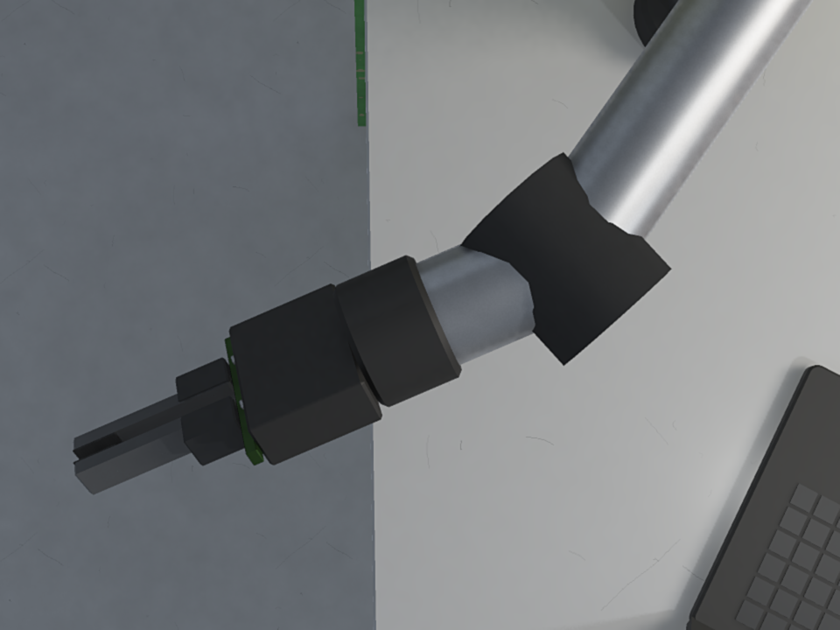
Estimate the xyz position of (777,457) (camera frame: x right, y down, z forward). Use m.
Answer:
(0.266, 0.106, 0.937)

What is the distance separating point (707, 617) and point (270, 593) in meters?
0.863

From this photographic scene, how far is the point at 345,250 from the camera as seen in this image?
1.735 metres

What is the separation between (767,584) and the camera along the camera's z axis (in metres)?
0.922

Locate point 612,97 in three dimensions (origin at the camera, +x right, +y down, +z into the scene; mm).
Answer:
(98, -111, 645)

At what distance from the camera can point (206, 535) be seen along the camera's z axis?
1.672 meters

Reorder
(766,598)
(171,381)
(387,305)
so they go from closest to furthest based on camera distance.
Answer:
1. (387,305)
2. (766,598)
3. (171,381)

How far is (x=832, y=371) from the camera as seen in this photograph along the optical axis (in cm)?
95.0

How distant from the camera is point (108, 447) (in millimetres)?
646

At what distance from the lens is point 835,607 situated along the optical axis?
0.921 meters

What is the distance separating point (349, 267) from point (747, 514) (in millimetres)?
897

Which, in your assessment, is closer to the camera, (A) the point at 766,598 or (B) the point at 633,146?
(B) the point at 633,146

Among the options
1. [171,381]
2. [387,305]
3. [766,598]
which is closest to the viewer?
[387,305]

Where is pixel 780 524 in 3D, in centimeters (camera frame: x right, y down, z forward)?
(26.6, 15.5, 92.9)

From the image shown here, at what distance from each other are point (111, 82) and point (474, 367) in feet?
3.289

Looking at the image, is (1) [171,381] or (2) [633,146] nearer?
(2) [633,146]

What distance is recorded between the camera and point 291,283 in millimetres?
1726

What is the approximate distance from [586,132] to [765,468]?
39.5cm

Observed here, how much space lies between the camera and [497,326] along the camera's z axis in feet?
2.046

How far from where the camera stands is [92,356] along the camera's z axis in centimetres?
170.0

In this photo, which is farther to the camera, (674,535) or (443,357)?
(674,535)

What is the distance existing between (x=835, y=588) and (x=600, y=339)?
249mm

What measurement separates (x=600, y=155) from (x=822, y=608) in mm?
466
